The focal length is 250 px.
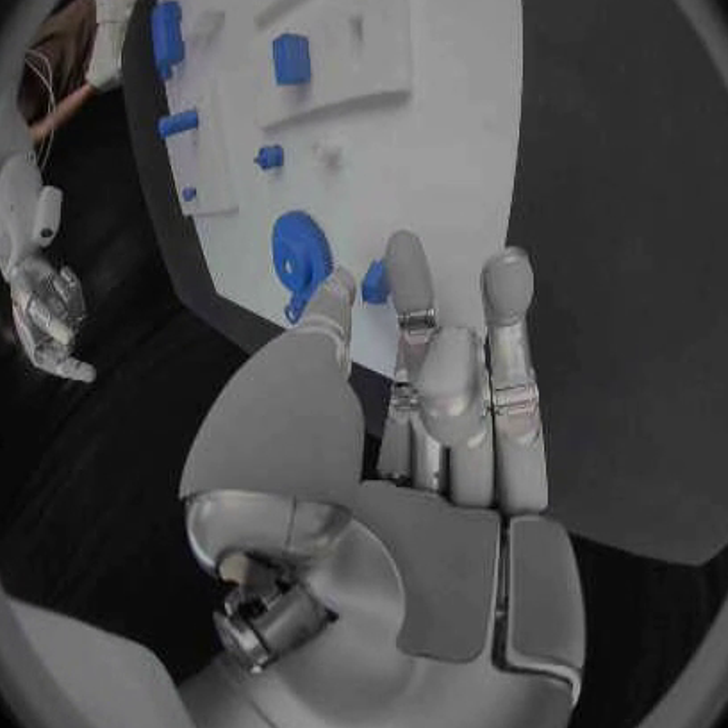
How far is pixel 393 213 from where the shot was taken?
0.427 feet

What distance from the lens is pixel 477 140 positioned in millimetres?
86

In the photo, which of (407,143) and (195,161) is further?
(195,161)

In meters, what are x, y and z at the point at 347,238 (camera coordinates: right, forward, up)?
(-0.012, 0.157, 0.069)

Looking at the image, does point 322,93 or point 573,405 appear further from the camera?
point 573,405

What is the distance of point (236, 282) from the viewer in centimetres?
28.9

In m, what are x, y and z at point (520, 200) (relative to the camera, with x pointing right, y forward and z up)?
(0.078, 0.094, 0.064)

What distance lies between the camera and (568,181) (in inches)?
2.94

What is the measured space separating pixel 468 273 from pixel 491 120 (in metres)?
0.067

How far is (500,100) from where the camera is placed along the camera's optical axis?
0.230 ft

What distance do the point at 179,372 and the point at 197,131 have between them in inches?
36.85

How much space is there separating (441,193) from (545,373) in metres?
0.115

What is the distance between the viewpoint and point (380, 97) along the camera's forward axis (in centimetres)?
9.5

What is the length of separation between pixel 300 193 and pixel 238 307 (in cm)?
23.6

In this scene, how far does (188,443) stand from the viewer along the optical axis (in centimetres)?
63.7

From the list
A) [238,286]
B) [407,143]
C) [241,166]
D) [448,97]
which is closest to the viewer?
[448,97]

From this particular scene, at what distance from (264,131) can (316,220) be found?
0.073 m

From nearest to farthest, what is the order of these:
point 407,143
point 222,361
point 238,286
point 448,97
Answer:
point 448,97 → point 407,143 → point 238,286 → point 222,361

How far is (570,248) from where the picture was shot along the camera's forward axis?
9.0cm

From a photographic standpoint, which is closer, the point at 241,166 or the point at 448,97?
the point at 448,97

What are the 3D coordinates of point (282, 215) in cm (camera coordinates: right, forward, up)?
(-6.3, 16.6, 9.0)

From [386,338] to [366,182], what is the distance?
0.094 m

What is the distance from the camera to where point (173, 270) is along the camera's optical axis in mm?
485
